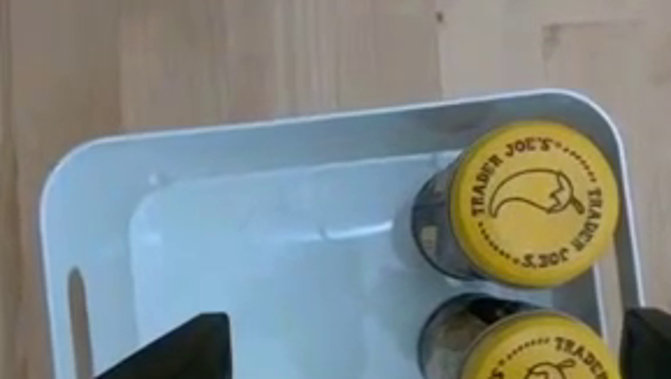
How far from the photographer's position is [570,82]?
33.3cm

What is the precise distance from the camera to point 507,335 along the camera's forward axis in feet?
0.705

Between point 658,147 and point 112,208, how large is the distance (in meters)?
0.235

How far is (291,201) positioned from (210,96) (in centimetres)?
5.8

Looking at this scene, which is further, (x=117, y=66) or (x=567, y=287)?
(x=117, y=66)

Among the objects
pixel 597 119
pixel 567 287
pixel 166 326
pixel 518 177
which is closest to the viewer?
pixel 518 177

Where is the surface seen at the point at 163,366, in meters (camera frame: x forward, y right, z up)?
(0.085, -0.019, -0.020)

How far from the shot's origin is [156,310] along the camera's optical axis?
0.321 metres

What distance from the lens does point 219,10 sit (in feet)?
1.096

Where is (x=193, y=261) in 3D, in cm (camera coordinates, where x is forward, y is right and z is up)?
(32.3, -6.0, -3.1)

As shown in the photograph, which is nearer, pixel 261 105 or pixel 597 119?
pixel 597 119

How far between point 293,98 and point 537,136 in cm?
13.9

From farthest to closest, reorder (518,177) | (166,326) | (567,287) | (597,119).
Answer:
(166,326), (567,287), (597,119), (518,177)

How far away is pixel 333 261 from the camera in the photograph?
0.323m

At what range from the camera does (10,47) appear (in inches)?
13.06

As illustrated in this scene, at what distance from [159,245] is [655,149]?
0.222 metres

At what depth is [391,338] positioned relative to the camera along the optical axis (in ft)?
1.052

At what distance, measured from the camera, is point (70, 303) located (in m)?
0.266

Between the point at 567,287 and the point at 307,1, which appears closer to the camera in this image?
the point at 567,287

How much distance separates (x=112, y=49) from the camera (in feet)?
1.090

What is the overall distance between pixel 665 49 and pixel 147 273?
0.248 m

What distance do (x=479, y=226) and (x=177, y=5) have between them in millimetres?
186

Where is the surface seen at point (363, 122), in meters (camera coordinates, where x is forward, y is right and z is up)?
(0.260, 0.010, 0.023)
